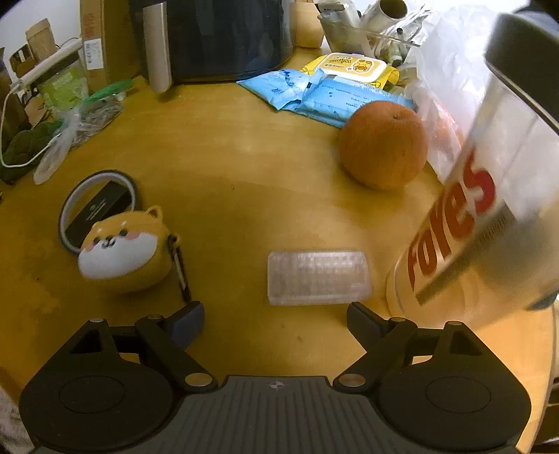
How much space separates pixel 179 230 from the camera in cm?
19.6

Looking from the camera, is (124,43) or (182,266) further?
(124,43)

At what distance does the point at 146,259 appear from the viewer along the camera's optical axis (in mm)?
140

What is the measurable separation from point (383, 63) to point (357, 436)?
1.292ft

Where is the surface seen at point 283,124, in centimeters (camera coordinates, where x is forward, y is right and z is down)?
(27.2, 0.8, -13.1)

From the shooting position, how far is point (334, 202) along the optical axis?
21.0 centimetres

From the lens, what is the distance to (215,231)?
19.6 cm

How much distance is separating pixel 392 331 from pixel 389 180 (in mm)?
143

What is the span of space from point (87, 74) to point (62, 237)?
1.151 ft

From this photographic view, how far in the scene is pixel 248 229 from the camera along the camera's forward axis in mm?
196

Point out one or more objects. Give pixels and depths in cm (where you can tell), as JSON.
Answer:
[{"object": "dark air fryer", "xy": [224, 38], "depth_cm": 27.3}, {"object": "black block", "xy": [100, 206], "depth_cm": 19.1}, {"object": "small clear plastic case", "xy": [316, 278]}, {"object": "yellow dog-face case", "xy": [124, 250], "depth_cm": 13.7}, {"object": "clear shaker bottle", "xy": [465, 224]}]

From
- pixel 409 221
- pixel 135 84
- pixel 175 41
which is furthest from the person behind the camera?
pixel 135 84

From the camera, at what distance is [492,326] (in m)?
0.146

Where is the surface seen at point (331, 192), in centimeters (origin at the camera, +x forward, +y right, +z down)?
(21.5, 4.6, -4.2)

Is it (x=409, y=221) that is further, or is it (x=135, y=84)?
(x=135, y=84)

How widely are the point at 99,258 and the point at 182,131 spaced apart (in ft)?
0.639

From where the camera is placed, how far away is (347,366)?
14.2 cm

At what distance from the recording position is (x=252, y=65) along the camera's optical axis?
315 millimetres
